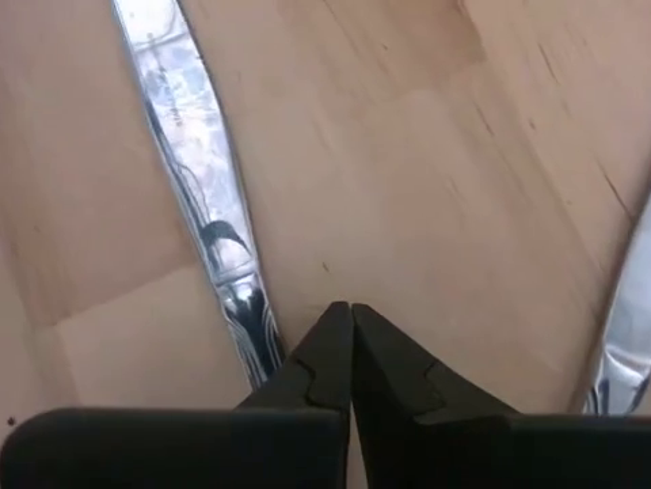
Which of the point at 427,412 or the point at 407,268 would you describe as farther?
the point at 407,268

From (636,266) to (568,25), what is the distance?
62 millimetres

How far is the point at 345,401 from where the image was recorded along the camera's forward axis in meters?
0.062

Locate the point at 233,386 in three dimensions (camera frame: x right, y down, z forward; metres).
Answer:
(-0.021, 0.033, 0.102)

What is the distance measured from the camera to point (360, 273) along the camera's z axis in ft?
0.342

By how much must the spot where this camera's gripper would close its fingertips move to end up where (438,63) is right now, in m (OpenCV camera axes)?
(0.021, -0.064, 0.001)

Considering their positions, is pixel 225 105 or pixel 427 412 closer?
pixel 427 412

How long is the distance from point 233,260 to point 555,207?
0.078m

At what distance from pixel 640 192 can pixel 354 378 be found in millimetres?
82

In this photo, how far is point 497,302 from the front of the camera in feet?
0.339

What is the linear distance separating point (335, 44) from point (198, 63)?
3.5 centimetres

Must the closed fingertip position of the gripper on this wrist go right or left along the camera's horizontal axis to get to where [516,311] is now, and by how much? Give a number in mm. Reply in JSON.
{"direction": "right", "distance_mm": 37}

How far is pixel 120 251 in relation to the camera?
0.345 feet

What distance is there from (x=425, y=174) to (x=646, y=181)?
53 mm

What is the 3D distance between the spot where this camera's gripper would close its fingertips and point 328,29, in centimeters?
7.4

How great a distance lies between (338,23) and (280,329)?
7.8cm

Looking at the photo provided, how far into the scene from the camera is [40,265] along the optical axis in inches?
4.13

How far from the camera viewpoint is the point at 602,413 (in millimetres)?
100

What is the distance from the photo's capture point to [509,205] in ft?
0.347

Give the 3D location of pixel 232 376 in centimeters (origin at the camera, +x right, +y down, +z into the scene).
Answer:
(-2.2, 3.1, 10.2)

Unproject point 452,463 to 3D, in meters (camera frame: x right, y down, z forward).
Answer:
(0.013, 0.023, 0.045)

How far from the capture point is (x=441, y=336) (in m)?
0.103

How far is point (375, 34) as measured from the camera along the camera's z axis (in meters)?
0.111

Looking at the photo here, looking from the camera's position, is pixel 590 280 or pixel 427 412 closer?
pixel 427 412
